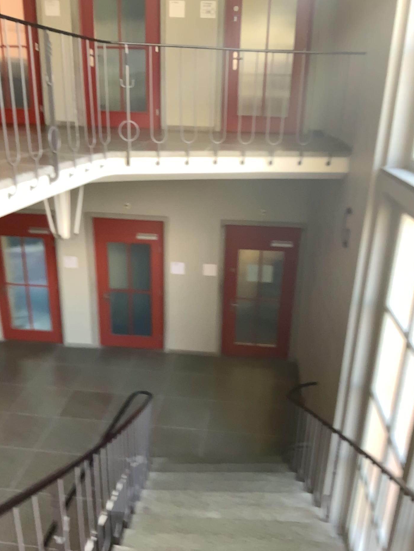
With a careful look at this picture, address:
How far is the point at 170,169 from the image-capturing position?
4.56m

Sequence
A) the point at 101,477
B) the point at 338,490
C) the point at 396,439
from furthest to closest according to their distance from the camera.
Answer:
the point at 338,490 → the point at 396,439 → the point at 101,477

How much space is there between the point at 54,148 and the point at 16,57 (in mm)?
815

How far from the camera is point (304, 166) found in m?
4.76

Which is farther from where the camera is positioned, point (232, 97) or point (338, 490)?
point (232, 97)

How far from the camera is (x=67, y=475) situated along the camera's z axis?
2.37 meters

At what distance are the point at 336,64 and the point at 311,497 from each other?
401 cm

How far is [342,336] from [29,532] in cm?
342

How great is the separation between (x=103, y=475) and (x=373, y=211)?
2937 mm

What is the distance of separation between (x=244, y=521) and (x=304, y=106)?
12.3ft

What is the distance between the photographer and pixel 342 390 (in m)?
4.71

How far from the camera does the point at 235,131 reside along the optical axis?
4617mm

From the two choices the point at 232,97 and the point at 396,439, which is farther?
the point at 232,97

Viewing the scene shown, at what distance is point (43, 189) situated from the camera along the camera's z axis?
341 centimetres

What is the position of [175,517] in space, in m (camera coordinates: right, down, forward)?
(-0.26, 1.94, 3.86)

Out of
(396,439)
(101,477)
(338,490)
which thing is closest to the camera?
(101,477)

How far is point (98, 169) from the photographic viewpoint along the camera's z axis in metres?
4.17

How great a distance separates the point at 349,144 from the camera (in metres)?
4.49

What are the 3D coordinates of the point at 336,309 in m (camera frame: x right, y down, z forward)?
(1.32, 0.35, 4.93)

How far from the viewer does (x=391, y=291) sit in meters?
3.97

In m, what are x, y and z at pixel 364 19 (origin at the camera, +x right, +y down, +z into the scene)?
(1.38, -2.25, 4.22)

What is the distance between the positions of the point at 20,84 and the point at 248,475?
13.3 feet
